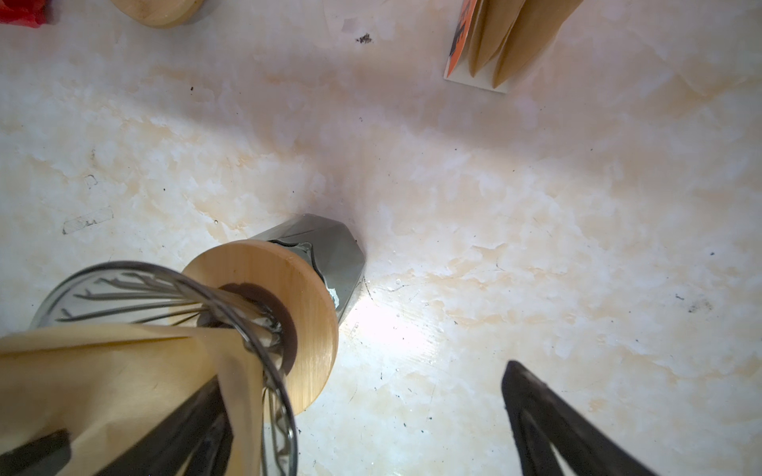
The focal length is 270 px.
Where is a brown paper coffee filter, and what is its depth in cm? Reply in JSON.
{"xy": [541, 18], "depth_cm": 15.6}
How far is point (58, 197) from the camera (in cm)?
28.4
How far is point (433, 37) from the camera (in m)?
0.213
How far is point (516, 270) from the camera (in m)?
0.227
